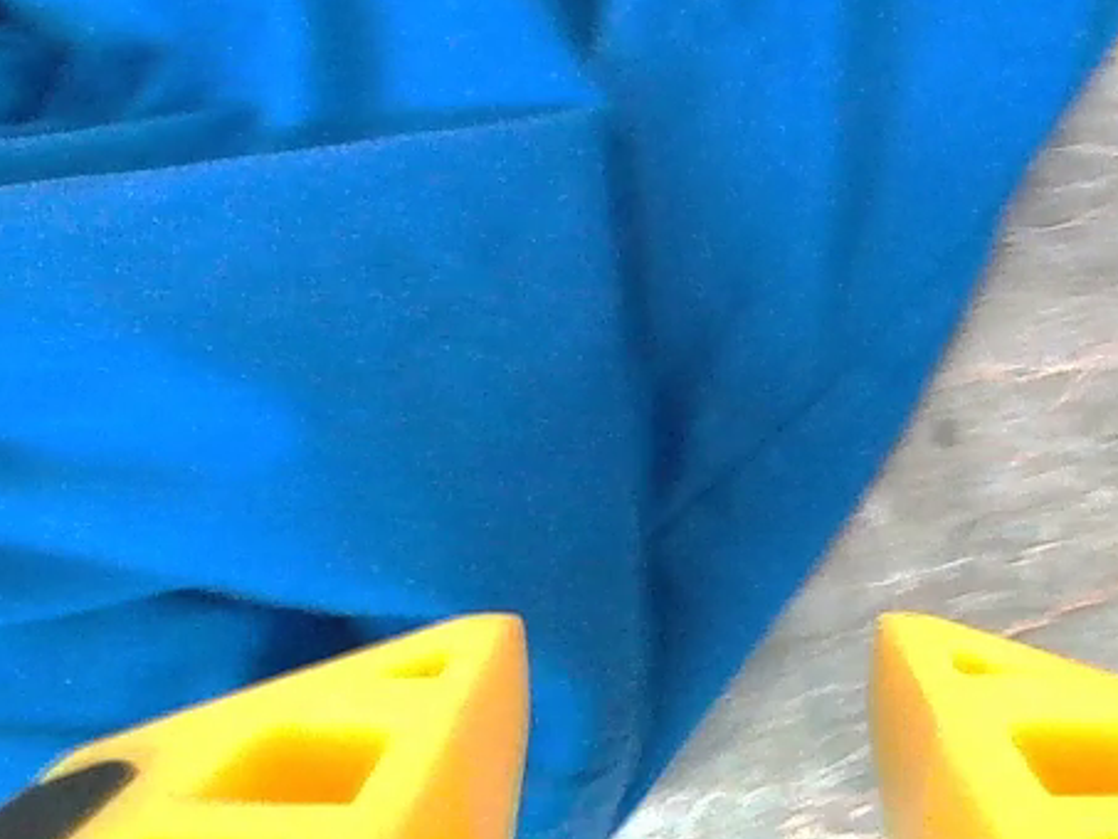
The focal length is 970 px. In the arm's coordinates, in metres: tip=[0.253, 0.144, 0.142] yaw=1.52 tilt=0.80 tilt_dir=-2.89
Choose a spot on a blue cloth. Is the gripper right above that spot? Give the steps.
Blue cloth: at (336, 252)
Going straight down, the gripper lands at: (871, 625)
Offset right in the picture ≈ -0.073 m
Offset up in the picture ≈ 0.061 m
Picture right, in the arm's axes = (cos(yaw), sin(yaw)) = (cos(1.52), sin(1.52)) = (0.051, 0.999)
Picture up, in the arm's axes = (-sin(yaw), cos(yaw)) = (-0.999, 0.051)
Move = offset right × picture right + offset up × picture up = -0.073 × (0.051, 0.999) + 0.061 × (-0.999, 0.051) = (-0.065, -0.070) m
Target = tip + move = (0.253, 0.144) + (-0.065, -0.070) = (0.188, 0.074) m
Distance to move = √((-0.065)² + (-0.070)²) = 0.096 m
Lined up (within 0.02 m)? 0.096 ≥ 0.02, so no
